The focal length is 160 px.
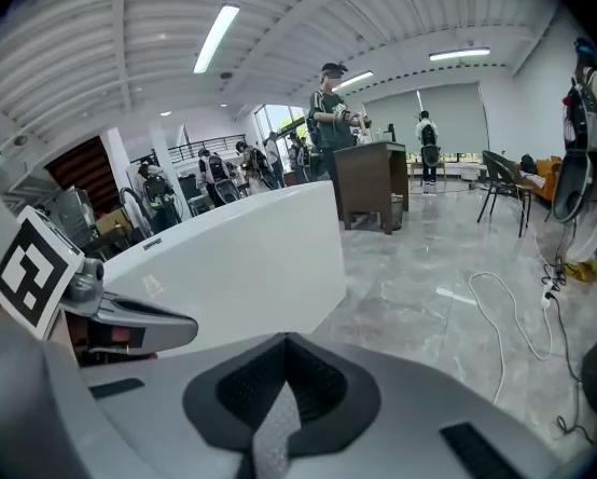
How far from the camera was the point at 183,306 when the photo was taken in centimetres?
30.2

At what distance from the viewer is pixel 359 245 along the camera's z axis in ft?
4.269

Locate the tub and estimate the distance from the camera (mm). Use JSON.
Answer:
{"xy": [230, 263], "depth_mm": 372}

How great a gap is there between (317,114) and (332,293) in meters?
1.633

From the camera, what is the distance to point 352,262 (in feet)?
3.597

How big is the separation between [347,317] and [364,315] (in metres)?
0.080

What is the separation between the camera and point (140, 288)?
9.19 inches

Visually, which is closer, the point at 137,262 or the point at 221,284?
the point at 137,262

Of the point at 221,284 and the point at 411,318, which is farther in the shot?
the point at 411,318

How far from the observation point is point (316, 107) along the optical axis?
4.596 ft

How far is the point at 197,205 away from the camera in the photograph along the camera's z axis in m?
2.570

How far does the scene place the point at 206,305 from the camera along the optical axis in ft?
1.115

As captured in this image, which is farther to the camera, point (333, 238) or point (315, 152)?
point (315, 152)

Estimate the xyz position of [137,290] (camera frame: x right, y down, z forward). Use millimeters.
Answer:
(-320, 98, 228)

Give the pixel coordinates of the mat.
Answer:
(275, 430)

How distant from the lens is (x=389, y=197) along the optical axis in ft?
4.014

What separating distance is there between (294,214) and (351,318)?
534mm

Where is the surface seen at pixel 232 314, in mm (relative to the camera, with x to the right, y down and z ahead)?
(-178, 202, 391)

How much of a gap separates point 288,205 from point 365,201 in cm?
112.7
